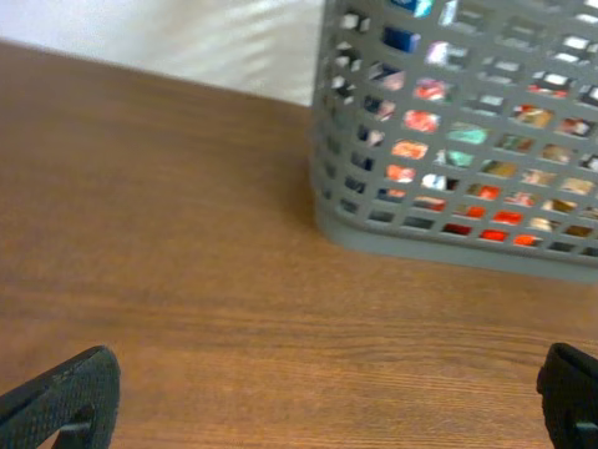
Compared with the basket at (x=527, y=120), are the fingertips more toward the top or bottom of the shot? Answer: bottom
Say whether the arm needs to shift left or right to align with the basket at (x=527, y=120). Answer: right
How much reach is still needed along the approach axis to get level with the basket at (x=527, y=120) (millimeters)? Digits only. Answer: 219
